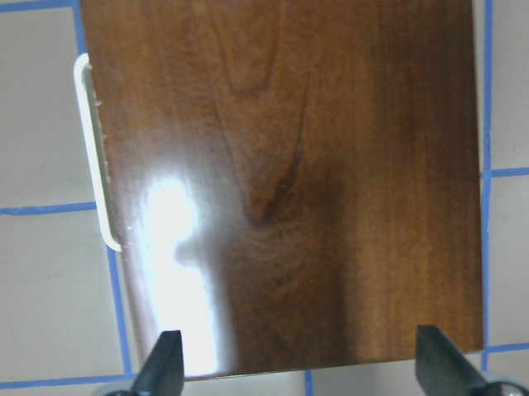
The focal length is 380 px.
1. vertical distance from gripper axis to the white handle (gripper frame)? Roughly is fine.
up by 4 inches
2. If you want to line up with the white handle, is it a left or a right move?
left
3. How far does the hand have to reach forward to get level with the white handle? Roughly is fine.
8 inches
